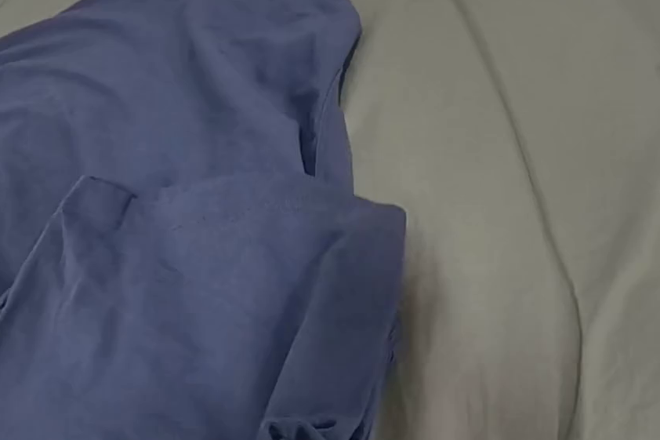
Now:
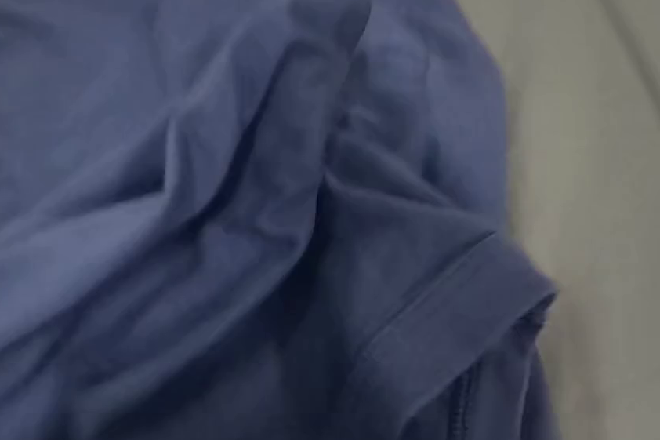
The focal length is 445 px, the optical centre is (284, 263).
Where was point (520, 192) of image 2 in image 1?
[356, 62]
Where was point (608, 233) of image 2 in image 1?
[405, 70]
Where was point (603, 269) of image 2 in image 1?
[399, 82]
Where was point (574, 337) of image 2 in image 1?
[378, 103]
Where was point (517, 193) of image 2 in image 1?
[354, 62]
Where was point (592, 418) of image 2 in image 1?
[389, 129]
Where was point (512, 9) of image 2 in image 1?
out of view
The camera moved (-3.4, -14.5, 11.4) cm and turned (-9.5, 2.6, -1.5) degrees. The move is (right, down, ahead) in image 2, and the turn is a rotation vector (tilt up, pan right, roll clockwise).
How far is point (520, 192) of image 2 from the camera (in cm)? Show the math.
Match in image 1: (356, 62)
Lens distortion: too large to triangulate
Depth ~ 12.3 cm
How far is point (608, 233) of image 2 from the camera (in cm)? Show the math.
Match in image 1: (405, 70)
Lens distortion: too large to triangulate
Depth ~ 11.4 cm
